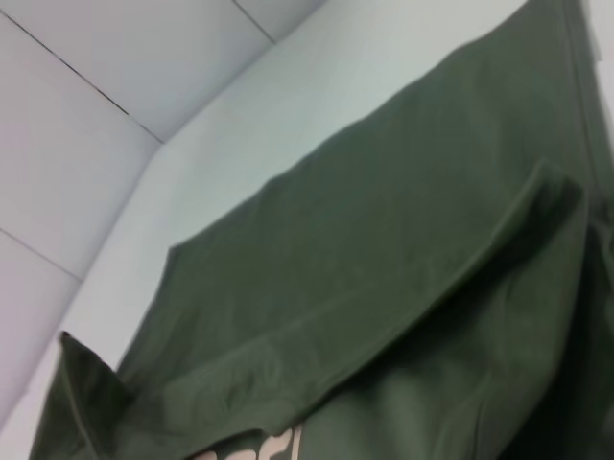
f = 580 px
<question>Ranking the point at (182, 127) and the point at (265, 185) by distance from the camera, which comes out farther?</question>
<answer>the point at (182, 127)</answer>
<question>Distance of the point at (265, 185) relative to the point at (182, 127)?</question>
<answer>about 62.9 cm</answer>
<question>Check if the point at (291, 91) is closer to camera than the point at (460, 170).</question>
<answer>no</answer>
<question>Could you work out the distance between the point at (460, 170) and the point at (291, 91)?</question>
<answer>about 48.3 cm</answer>
